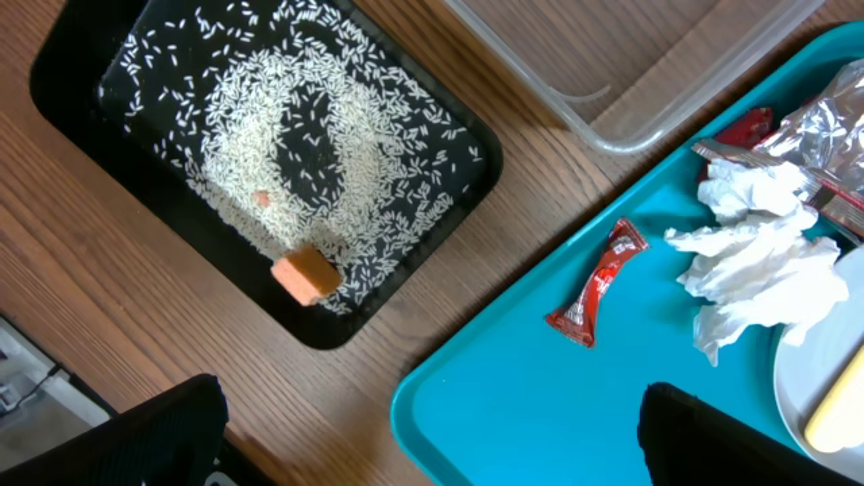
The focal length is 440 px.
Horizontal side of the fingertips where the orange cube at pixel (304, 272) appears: left
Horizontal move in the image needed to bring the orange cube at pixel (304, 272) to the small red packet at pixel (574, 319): right.
